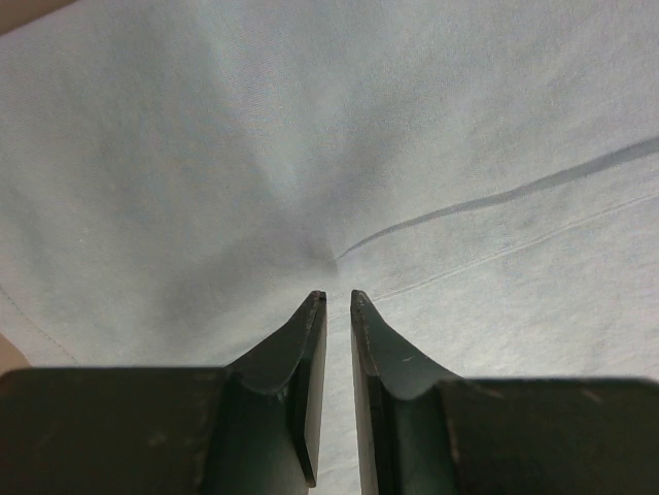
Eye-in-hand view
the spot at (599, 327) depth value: 7.9 inches
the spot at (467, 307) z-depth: 7.5 inches
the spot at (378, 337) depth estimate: 3.9 inches
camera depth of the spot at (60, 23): 4.9 inches
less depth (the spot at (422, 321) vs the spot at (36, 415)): The spot at (36, 415)
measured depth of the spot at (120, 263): 6.5 inches
